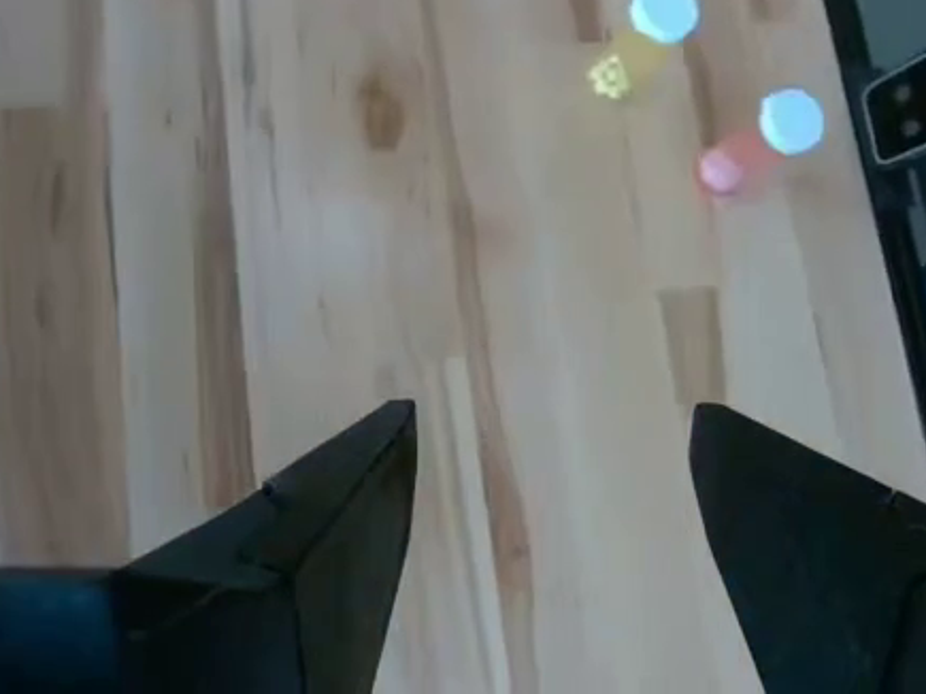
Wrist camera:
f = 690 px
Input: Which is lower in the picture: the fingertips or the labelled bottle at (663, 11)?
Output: the fingertips
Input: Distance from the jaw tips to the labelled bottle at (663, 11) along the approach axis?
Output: around 20.7 centimeters
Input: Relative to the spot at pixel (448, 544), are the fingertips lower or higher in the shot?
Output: higher
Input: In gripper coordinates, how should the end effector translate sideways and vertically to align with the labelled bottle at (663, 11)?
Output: 5.3 centimeters to the right and 7.7 centimeters up
